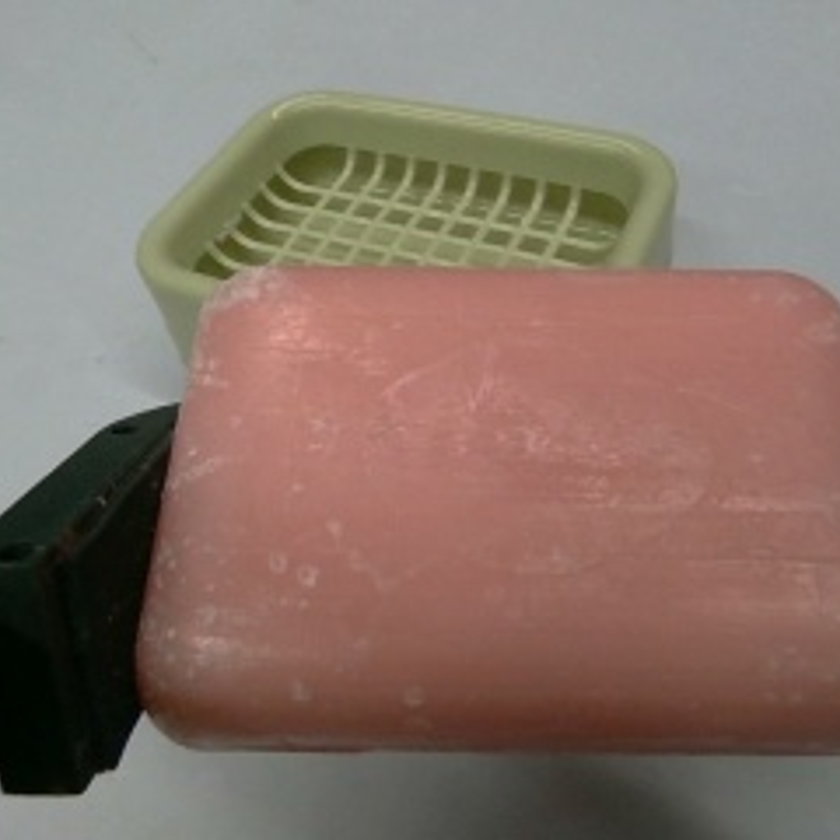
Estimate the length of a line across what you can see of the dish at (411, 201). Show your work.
Physical size ≈ 12.8 cm
Opposite edges: (138, 248), (650, 147)
Size in pixels = √((650 − 138)² + (248 − 147)²) = 522 px
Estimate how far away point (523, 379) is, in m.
0.08
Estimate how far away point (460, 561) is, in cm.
6.6
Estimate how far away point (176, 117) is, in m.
0.28
